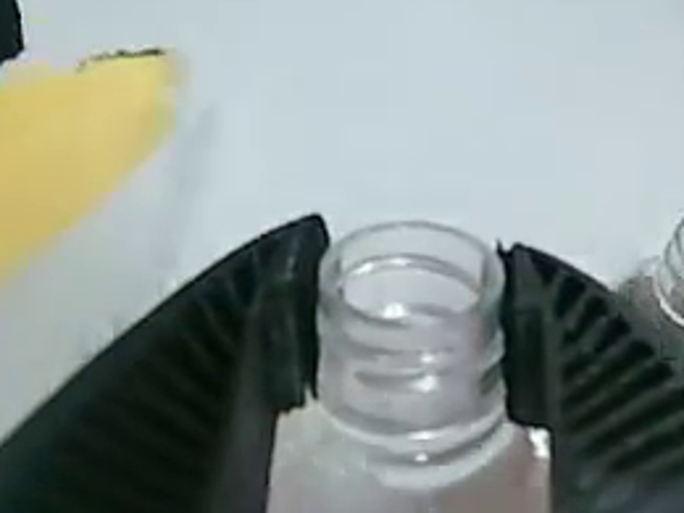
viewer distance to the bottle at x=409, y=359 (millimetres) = 132
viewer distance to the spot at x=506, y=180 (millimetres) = 403
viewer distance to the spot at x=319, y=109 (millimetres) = 431
